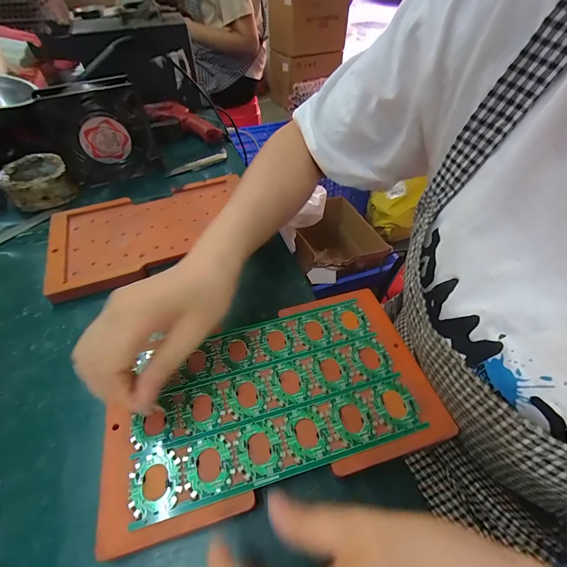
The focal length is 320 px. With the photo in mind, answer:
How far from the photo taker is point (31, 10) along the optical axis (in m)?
0.826

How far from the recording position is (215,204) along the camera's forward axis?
1.362 feet

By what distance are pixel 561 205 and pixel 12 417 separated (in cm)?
40.1

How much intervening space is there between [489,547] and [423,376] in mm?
120

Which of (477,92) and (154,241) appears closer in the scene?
(477,92)

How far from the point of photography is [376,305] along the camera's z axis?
0.954 ft

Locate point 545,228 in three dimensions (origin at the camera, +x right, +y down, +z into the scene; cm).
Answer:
(14.7, -3.1, 17.7)

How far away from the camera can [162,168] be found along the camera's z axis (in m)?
0.481

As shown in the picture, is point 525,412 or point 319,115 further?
point 319,115

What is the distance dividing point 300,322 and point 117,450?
16.6cm

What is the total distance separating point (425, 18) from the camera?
0.210 metres

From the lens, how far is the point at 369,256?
98.7cm

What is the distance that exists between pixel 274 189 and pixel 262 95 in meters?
2.542

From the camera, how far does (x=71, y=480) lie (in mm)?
215

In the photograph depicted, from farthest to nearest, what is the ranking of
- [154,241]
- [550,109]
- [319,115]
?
[154,241] > [319,115] > [550,109]

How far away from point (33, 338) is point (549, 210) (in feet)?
1.337

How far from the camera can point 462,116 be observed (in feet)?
0.707

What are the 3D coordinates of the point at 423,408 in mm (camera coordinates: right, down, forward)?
(103, 92, 232)

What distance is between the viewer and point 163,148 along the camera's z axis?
51.5cm

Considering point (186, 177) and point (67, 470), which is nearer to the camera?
point (67, 470)

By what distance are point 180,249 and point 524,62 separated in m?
0.321

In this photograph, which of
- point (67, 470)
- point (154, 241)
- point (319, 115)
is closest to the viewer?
point (67, 470)

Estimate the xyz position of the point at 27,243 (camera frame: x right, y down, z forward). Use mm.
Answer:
(-306, -48, 377)
